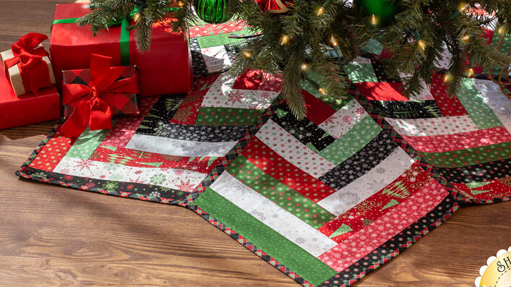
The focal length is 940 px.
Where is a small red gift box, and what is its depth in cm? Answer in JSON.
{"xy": [122, 50], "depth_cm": 163.8}
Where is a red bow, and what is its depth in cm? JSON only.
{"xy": [95, 97], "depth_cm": 162.2}
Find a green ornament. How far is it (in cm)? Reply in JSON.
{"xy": [375, 3], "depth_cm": 147.9}
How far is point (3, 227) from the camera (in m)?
1.50
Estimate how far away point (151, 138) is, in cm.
163.1
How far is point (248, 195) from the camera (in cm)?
154.0
